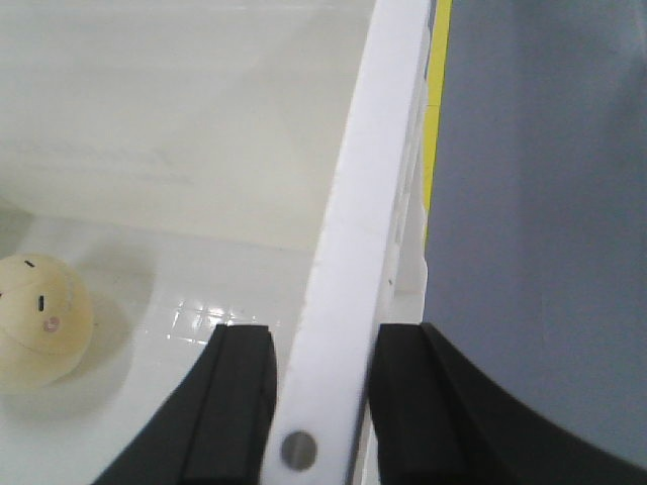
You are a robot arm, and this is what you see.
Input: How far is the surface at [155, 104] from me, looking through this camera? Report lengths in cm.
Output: 23.9 centimeters
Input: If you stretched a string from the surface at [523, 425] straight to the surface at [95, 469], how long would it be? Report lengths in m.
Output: 0.371 meters
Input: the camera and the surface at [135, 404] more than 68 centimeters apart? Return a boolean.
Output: false
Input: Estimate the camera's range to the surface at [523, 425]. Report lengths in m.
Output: 0.072 meters
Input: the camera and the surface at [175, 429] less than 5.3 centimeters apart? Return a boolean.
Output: false
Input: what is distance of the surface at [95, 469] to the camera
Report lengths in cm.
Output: 35.7 centimeters
